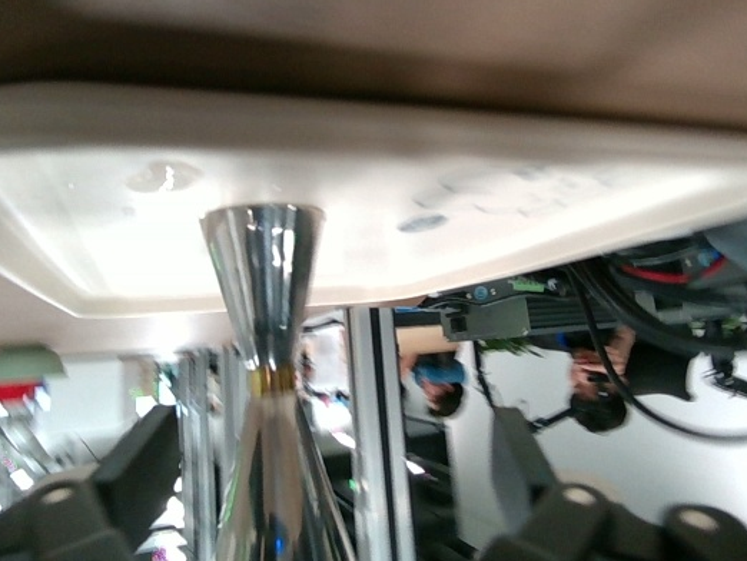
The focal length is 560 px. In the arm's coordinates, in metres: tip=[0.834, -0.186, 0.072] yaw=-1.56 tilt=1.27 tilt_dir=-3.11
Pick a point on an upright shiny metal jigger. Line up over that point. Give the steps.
Upright shiny metal jigger: pixel (264, 298)
Going straight down, the gripper lands at: (336, 442)
Gap right in the picture ≈ -0.017 m
Gap up in the picture ≈ 0.003 m
Picture right, in the arm's axes = (cos(yaw), sin(yaw)) = (cos(-1.56), sin(-1.56)) = (0.011, -1.000)
Picture up, in the arm's axes = (-sin(yaw), cos(yaw)) = (1.000, 0.011)
Move = gap right * picture right + gap up * picture up = -0.017 * (0.011, -1.000) + 0.003 * (1.000, 0.011) = (0.003, 0.017) m
New position = tip + move = (0.834, -0.186) + (0.003, 0.017) = (0.837, -0.169) m
Distance to move = sqrt(0.003^2 + 0.017^2) = 0.017 m
Lined up to begin with (within 0.02 m)? 0.017 < 0.02, so yes
